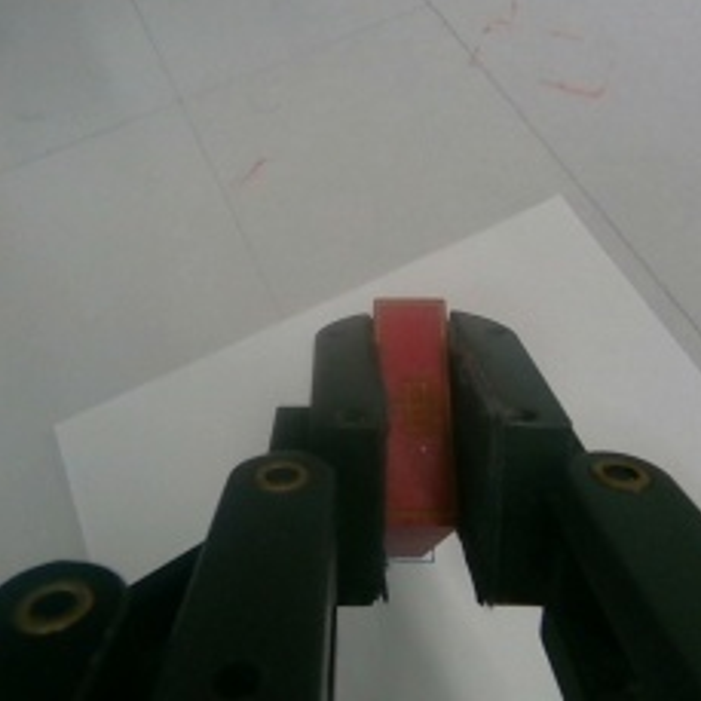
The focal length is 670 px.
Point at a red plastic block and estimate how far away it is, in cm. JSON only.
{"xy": [408, 319], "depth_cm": 10.8}
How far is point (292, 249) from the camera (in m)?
0.186
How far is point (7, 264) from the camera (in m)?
0.193
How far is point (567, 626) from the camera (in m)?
0.071
